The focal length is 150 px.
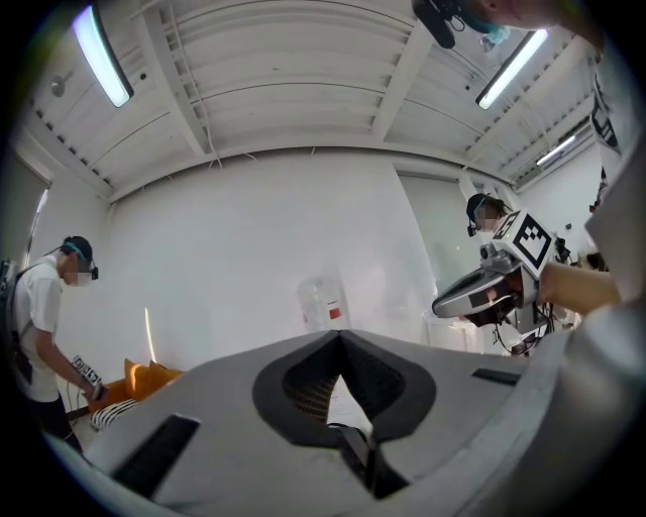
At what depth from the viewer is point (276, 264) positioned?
1.119 m

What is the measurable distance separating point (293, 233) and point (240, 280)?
21.48 inches

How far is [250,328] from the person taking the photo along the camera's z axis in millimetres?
959

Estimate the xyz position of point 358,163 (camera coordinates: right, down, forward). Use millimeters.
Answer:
(320, -1005, 1542)

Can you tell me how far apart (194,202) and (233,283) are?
3.063 ft

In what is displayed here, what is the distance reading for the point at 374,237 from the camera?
129.9 centimetres

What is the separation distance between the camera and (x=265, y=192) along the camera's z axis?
1277 millimetres

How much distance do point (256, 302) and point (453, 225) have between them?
7.701 ft

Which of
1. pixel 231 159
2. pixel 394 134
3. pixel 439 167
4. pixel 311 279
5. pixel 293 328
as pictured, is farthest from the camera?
pixel 439 167

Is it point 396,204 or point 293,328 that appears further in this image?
point 396,204

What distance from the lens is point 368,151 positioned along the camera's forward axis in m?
1.632

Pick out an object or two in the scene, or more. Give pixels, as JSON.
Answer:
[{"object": "dark strap", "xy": [358, 455]}]

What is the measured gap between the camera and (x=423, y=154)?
173.1cm

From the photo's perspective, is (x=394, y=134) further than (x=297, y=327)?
Yes

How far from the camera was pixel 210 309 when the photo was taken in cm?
94.5

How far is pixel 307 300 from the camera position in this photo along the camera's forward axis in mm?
849

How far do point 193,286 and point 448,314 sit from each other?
4.909ft

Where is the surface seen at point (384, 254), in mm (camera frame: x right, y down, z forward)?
(462, 15, 1265)
